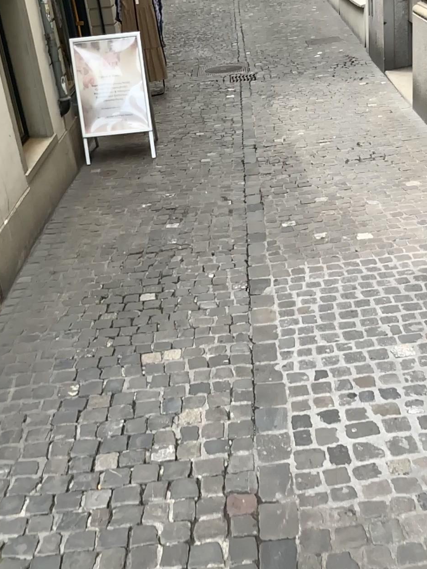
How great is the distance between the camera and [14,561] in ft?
7.41

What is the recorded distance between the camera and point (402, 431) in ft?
8.60

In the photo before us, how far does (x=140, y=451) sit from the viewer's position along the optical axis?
2.72m

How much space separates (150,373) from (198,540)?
42.2 inches

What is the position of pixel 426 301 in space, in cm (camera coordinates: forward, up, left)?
(352, -9, -105)

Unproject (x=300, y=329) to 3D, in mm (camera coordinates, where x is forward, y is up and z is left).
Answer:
(3445, -214, -416)

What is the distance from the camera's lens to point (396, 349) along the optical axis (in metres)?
3.16

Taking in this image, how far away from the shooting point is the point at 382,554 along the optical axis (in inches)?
82.9

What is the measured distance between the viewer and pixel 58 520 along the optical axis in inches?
95.1

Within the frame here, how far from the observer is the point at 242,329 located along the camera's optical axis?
139 inches

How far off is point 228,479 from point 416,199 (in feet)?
9.75

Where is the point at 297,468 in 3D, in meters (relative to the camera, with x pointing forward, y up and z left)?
(2.52, -0.64, -0.29)

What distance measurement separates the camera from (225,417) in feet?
9.37

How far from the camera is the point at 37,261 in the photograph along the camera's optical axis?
15.3ft

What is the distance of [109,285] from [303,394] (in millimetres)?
1648
